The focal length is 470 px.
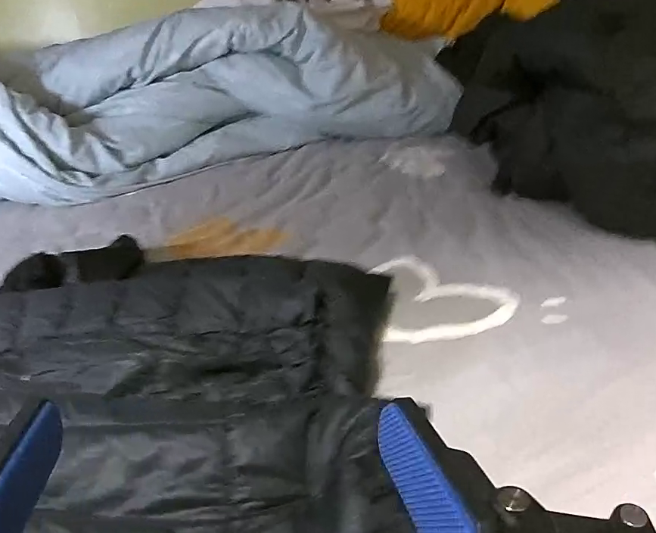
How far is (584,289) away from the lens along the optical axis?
0.36 meters

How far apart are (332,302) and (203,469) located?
0.15 metres

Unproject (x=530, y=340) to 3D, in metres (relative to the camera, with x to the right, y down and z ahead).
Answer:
(0.151, 0.051, 0.316)

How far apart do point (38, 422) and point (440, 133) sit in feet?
2.55

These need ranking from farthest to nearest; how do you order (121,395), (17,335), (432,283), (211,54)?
(211,54)
(432,283)
(17,335)
(121,395)

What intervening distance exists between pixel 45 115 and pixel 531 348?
70.9cm

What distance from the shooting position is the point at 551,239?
435 mm

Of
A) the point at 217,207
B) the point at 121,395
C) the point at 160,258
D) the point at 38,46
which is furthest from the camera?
the point at 38,46

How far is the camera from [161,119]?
67.3 cm

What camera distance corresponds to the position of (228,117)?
0.72m

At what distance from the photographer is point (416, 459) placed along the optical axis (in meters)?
0.10

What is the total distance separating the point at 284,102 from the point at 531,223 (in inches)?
16.49

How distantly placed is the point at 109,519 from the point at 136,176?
586 millimetres

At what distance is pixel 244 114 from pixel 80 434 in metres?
0.64

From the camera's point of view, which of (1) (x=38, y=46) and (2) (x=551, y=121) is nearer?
(2) (x=551, y=121)

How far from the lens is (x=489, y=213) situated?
504mm

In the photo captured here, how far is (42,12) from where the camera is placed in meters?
0.83

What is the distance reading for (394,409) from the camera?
11.4 centimetres

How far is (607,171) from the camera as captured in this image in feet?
1.27

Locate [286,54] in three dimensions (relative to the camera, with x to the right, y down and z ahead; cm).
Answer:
(-5.2, -33.1, 67.8)

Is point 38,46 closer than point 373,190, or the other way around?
point 373,190

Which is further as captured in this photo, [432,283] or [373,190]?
[373,190]

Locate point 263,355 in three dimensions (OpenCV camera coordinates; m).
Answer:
(-0.038, 0.054, 0.280)
